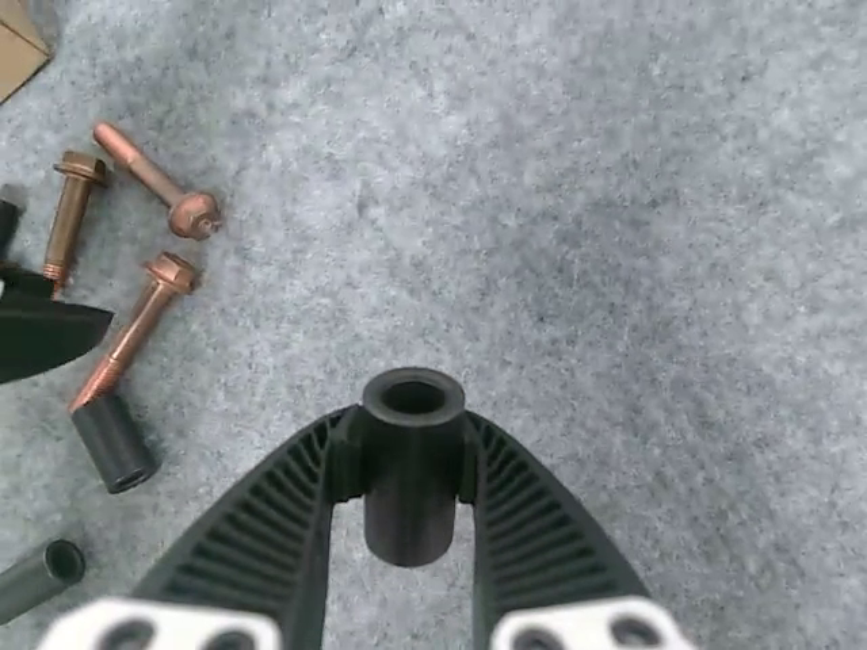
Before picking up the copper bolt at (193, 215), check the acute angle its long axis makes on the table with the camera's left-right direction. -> 36 degrees
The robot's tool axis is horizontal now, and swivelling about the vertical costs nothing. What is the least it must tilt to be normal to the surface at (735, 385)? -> 90 degrees
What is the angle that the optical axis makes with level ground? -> 75 degrees
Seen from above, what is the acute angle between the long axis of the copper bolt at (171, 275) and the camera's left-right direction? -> 58 degrees
